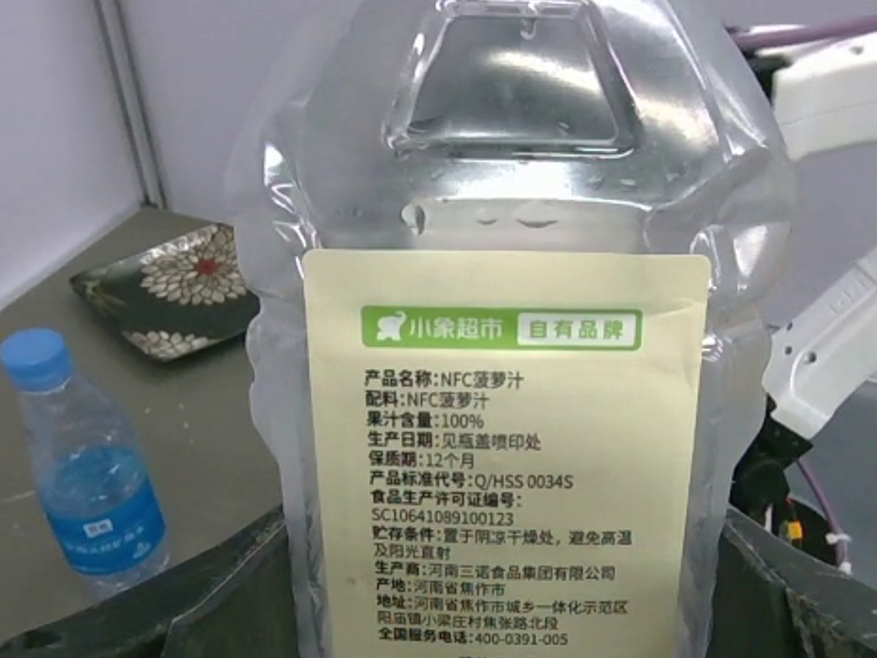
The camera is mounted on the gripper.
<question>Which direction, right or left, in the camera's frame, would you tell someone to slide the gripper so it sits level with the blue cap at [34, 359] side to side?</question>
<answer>Left.</answer>
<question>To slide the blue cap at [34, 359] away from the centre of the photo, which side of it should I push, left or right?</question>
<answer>Right.</answer>
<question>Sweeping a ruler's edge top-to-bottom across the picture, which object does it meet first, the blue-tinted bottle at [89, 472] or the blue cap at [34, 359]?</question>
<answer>The blue cap.</answer>
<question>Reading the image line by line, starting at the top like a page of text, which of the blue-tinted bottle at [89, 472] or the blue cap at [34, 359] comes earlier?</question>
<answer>The blue cap.</answer>
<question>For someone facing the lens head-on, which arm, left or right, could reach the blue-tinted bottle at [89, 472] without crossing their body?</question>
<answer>Right.</answer>
